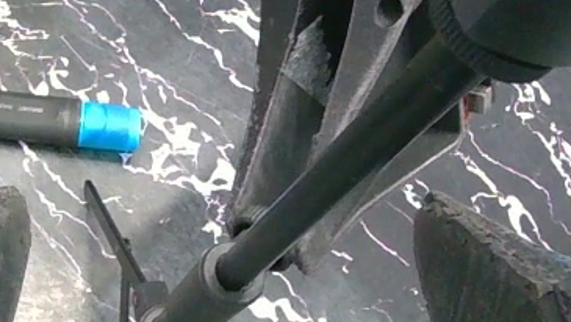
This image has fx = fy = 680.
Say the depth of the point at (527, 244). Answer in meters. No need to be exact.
0.11 m
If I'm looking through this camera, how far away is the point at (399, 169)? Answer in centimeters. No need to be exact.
23 cm
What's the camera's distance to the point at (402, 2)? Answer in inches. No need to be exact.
8 in
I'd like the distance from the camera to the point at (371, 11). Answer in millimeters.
196 mm
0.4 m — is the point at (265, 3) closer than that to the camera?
yes
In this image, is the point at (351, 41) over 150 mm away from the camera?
yes
